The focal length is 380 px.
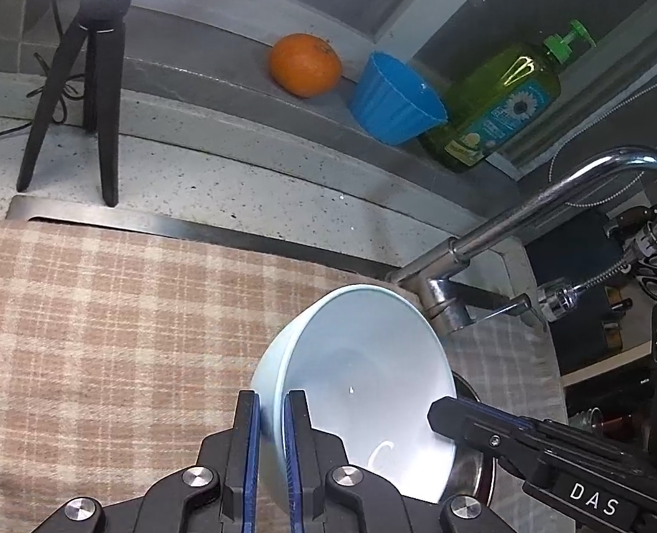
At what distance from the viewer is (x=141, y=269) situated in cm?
25.0

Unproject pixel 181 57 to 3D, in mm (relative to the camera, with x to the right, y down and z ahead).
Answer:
(-132, -205, 309)

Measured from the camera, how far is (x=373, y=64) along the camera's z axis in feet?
1.208

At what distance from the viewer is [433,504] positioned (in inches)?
2.83

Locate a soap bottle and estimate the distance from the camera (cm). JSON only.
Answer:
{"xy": [497, 107], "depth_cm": 40.7}

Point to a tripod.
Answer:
(93, 95)

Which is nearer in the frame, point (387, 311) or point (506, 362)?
point (387, 311)

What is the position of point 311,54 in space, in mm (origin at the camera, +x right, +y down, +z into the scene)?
(-10, -206, 331)

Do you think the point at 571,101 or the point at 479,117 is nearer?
the point at 479,117

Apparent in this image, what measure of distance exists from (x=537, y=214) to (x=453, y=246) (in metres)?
0.094

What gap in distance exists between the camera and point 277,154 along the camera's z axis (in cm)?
40.4

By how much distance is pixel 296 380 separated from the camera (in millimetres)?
156

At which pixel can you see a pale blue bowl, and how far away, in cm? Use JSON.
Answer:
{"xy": [367, 375], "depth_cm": 17.7}

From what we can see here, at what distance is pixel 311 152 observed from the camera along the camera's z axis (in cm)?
41.1

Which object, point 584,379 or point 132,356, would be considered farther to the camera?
point 584,379

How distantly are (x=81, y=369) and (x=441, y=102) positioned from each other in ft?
1.519

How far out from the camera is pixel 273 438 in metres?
0.109

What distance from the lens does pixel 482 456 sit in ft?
0.904

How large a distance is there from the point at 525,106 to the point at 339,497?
1.576 ft

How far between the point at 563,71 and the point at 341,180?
0.495m
